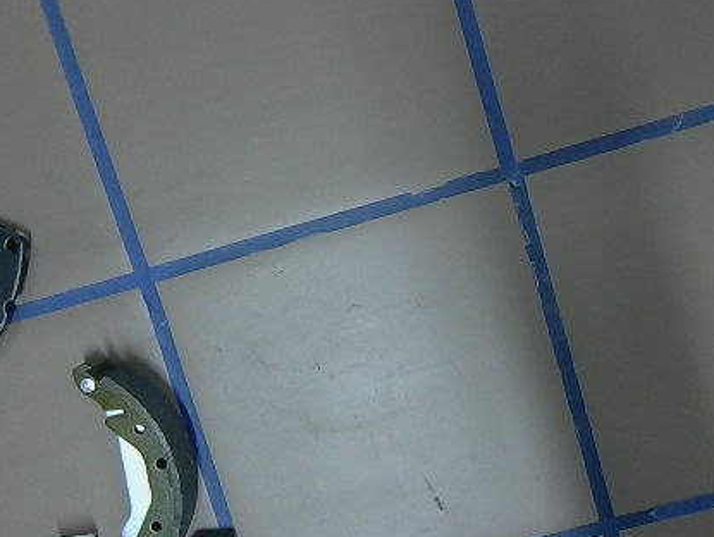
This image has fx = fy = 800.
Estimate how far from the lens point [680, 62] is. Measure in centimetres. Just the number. 46.3
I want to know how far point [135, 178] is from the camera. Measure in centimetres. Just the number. 50.5
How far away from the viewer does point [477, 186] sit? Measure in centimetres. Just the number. 48.6
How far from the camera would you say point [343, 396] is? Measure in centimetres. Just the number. 51.4
